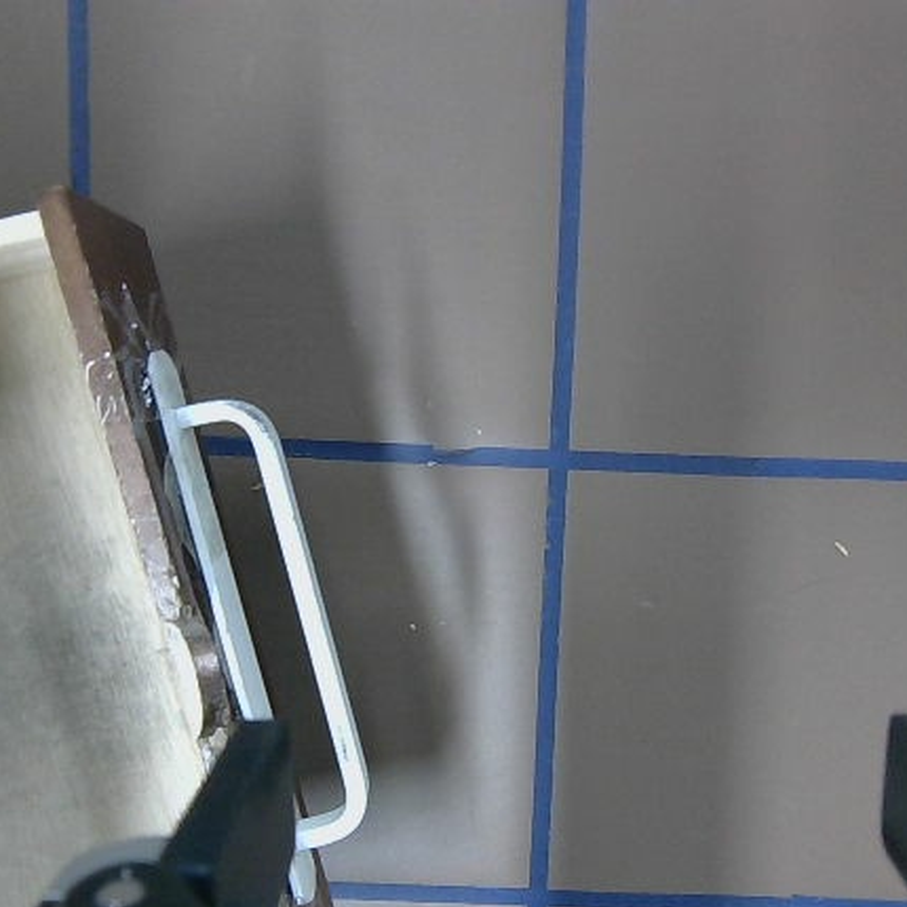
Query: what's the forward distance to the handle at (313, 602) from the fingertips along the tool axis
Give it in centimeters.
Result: 23.1 cm or so.
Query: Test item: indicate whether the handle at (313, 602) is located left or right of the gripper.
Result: From what I can see, left.
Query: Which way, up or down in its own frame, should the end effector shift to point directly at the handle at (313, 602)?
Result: It's down in the gripper's frame.
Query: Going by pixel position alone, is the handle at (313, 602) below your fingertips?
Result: No.
